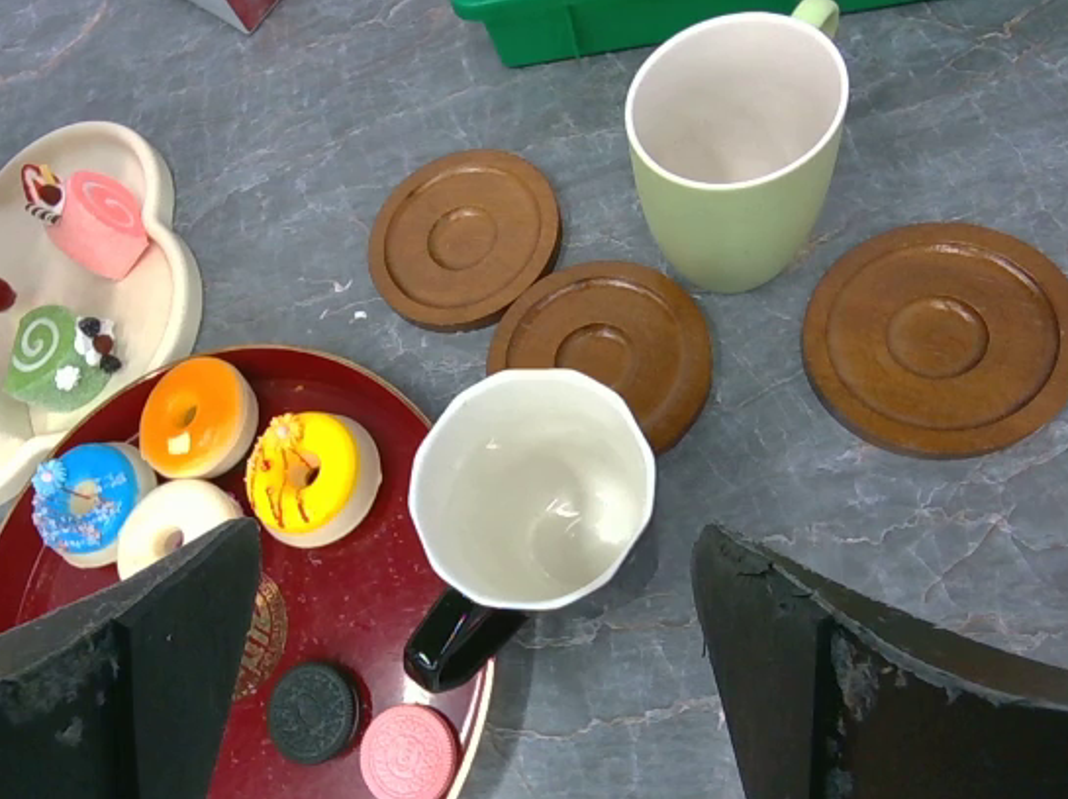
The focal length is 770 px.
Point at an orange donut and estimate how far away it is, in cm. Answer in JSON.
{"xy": [200, 416], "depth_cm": 40.1}
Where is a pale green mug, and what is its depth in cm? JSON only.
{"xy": [735, 108], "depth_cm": 33.5}
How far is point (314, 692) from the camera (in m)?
0.355
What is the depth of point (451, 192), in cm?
43.1
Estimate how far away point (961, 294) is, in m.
0.331
